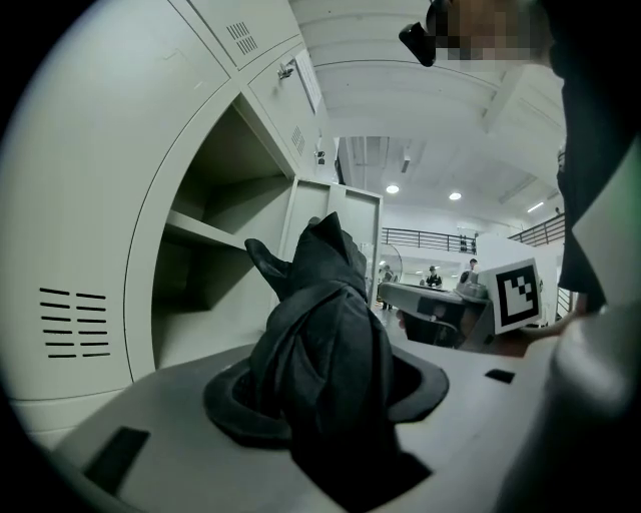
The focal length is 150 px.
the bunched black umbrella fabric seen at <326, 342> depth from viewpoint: 0.071 meters
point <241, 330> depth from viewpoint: 0.357 meters
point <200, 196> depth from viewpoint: 0.464 meters
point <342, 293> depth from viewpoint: 0.090 meters
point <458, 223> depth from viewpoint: 4.582 meters
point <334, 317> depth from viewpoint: 0.078 meters
